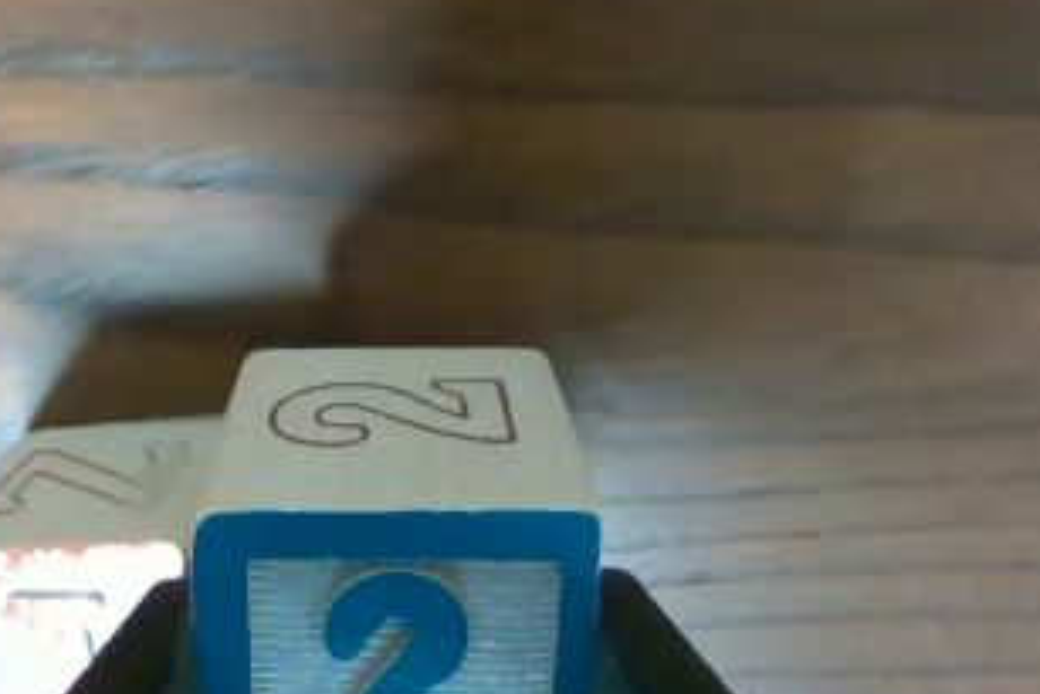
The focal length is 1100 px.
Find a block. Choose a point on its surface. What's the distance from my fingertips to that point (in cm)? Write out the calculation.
Where the fingertips would meet: pixel (373, 662), depth ≈ 9.5 cm
Block: pixel (398, 516), depth ≈ 7.7 cm
Forward = object depth - fingertip depth = 7.7 - 9.5 = -1.8 cm
Right of the fingertips ≈ 0.2 cm
Down from the fingertips ≈ -1.7 cm
Straight-line distance = √(forward² + right² + down²) = √((-1.8)² + 0.2² + (-1.7)²) = 2.5 cm
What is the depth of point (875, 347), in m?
0.117
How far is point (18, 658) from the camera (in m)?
0.099
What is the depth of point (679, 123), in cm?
11.3
